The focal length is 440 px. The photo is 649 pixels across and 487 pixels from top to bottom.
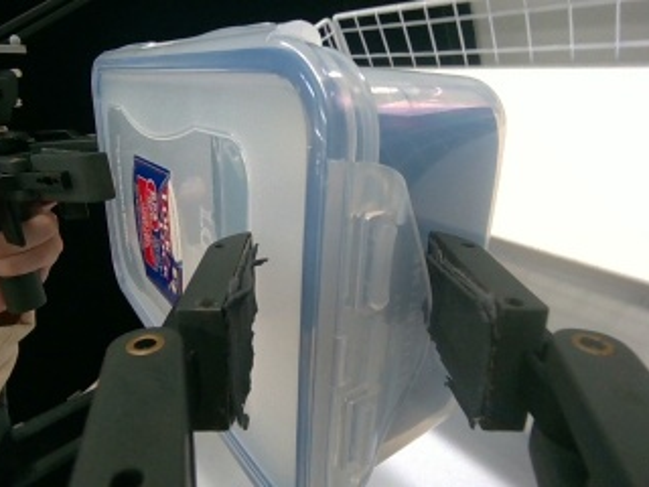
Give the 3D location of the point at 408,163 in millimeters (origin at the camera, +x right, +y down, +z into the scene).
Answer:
(17, -16, 91)

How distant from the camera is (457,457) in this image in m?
0.333

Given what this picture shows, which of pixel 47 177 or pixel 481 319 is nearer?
pixel 481 319

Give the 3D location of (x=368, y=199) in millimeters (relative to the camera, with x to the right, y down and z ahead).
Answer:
(8, -8, 81)

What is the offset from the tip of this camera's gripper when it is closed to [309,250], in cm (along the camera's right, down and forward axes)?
(-0.6, -0.7, -3.0)

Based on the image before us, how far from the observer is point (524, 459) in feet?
1.034

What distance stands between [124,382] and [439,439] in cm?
34.1

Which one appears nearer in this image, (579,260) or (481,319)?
(481,319)

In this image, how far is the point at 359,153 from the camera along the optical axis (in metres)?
0.079

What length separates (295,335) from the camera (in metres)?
0.091

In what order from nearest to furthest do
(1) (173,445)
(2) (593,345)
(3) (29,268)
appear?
(1) (173,445) < (2) (593,345) < (3) (29,268)

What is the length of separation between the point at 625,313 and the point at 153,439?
1.299ft

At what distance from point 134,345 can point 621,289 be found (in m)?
0.405

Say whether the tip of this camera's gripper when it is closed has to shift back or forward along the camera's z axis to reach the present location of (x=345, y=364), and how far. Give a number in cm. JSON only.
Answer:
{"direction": "back", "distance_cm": 2.4}

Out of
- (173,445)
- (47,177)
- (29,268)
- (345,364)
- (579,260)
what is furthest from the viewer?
(579,260)

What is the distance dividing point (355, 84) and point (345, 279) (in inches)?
1.39

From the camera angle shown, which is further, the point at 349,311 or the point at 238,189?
the point at 238,189

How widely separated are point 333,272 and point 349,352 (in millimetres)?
18

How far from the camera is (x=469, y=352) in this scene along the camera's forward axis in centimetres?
7.9

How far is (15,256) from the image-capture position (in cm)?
27.1

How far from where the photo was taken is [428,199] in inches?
3.81

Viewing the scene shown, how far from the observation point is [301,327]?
88 mm

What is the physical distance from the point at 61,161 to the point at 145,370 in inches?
7.35

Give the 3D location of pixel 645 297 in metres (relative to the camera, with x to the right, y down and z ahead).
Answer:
(0.251, 0.042, 0.355)

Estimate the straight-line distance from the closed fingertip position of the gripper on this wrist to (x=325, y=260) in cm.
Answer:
3.2

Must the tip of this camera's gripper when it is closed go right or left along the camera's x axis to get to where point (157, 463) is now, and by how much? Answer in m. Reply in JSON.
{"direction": "left", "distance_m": 0.021}

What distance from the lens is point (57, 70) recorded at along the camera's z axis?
93.4 centimetres
